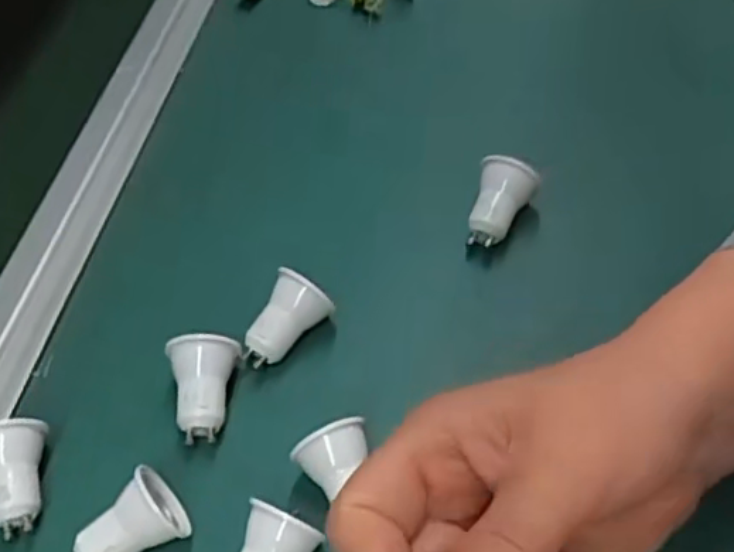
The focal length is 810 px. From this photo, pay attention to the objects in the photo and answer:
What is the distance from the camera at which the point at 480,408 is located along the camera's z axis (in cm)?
25.2

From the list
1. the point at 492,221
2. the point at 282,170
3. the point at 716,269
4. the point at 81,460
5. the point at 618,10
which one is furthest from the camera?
the point at 282,170

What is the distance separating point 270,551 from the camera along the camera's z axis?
308mm

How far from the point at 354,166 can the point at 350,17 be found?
0.521ft

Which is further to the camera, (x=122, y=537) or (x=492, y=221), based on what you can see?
(x=492, y=221)

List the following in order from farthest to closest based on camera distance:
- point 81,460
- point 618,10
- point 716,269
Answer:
point 618,10 > point 81,460 > point 716,269

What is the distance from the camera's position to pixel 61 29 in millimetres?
1481

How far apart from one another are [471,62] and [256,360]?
36.3 cm

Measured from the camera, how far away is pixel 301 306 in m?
0.383

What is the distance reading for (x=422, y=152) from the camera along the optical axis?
28.30 inches

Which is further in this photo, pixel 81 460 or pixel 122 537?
pixel 81 460

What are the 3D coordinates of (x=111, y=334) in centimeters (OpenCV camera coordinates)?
(-23.3, 5.3, 73.7)

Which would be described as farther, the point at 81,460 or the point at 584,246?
the point at 584,246

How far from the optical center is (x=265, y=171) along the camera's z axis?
28.61 inches

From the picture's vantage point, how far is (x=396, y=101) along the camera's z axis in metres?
0.673

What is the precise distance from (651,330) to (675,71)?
18.93 inches

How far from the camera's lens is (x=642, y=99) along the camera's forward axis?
708 mm

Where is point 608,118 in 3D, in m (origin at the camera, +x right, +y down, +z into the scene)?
(0.213, -0.139, 0.712)

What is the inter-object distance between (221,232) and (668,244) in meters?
0.432

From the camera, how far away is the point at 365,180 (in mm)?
738

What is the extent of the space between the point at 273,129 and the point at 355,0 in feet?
0.538

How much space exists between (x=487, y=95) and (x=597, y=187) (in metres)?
0.155

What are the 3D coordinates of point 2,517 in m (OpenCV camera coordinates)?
(-0.152, 0.100, 0.338)
